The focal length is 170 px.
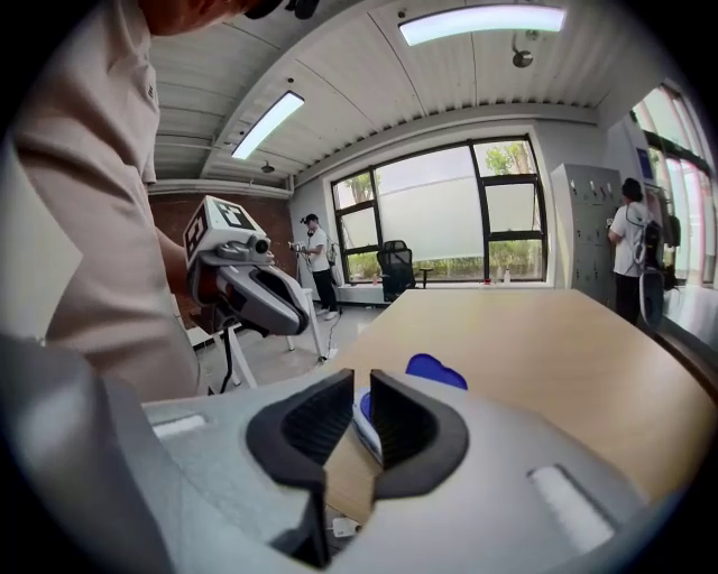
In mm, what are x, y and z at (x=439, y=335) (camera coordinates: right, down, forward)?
(248, 158, 484)

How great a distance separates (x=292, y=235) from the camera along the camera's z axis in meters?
3.819

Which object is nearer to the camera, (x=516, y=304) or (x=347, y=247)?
(x=516, y=304)

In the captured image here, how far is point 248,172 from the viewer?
8.351ft

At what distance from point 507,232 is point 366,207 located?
242.7 centimetres

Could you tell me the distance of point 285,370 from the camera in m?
1.587

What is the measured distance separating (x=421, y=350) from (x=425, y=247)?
258.2 centimetres

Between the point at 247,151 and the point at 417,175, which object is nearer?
the point at 247,151

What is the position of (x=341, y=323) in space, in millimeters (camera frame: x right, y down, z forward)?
(-284, 619, 2656)

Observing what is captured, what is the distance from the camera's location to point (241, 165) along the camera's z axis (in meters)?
2.259

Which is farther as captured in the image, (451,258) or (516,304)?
(451,258)

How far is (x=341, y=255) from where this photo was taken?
3.573 m

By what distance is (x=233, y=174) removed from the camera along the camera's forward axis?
2435mm

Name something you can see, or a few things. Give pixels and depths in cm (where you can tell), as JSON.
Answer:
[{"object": "windows", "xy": [691, 213]}, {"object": "pack", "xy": [366, 419], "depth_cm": 21.6}]

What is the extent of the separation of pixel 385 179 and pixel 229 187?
9.157 ft

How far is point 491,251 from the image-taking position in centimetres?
217.0

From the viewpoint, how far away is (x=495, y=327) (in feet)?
1.467

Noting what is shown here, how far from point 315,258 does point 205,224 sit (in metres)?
2.782
